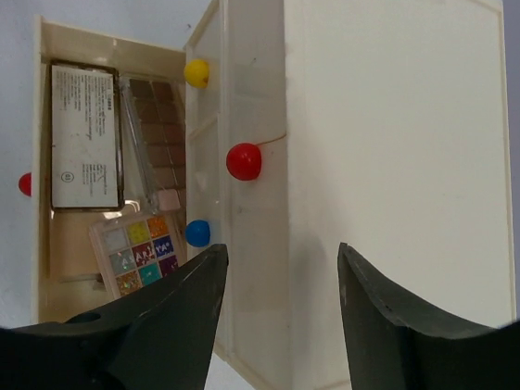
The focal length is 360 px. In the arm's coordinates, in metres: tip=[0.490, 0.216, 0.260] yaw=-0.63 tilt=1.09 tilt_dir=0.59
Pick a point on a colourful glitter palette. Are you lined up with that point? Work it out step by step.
Colourful glitter palette: at (139, 247)
Where the gripper would land if lowered straight down: (276, 252)
Error right in the image ~ -0.021 m
Error up in the image ~ 0.000 m
Image right, in the arm's axes = (cos(yaw), sin(yaw)) = (cos(-0.63), sin(-0.63)) = (0.808, -0.589)
Image up, in the arm's axes = (-sin(yaw), cos(yaw)) = (0.589, 0.808)
Move = error right * image right + error up * image up = -0.021 * (0.808, -0.589) + 0.000 * (0.589, 0.808) = (-0.017, 0.012) m
Goal = tip + move = (0.490, 0.216) + (-0.017, 0.012) = (0.473, 0.228) m
Distance to move = sqrt((-0.017)**2 + 0.012**2) = 0.021 m
Lined up (within 0.02 m)? 0.021 >= 0.02, so no
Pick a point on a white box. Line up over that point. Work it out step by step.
White box: at (380, 81)
Where the gripper would land if lowered straight down: (276, 252)
Error right in the image ~ 0.051 m
Error up in the image ~ 0.084 m
Image right, in the arm's axes = (cos(yaw), sin(yaw)) = (cos(-0.63), sin(-0.63)) = (0.808, -0.589)
Image up, in the arm's axes = (-sin(yaw), cos(yaw)) = (0.589, 0.808)
Move = error right * image right + error up * image up = 0.051 * (0.808, -0.589) + 0.084 * (0.589, 0.808) = (0.091, 0.038) m
Goal = tip + move = (0.490, 0.216) + (0.091, 0.038) = (0.581, 0.254) m
Distance to move = sqrt(0.091**2 + 0.038**2) = 0.099 m
Lined up to begin with (within 0.02 m)? 0.099 >= 0.02, so no
